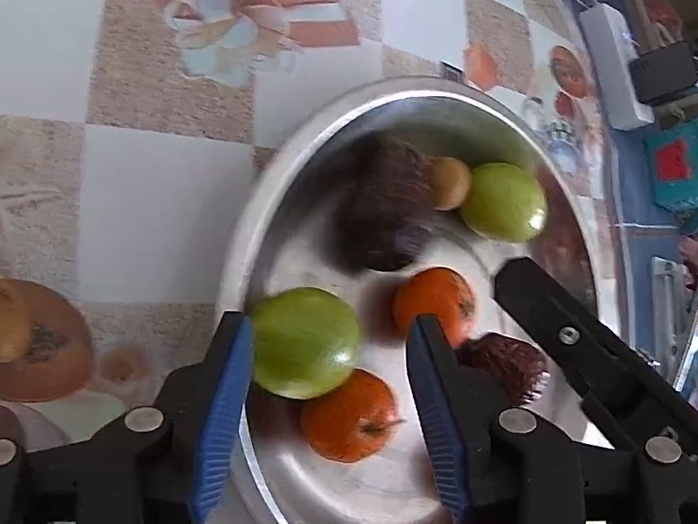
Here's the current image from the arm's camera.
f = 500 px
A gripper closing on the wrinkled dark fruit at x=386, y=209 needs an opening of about 1.4 inches.
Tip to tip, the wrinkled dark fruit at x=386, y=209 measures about 2.1 inches.
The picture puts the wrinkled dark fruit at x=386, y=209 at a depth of 7.5 inches.
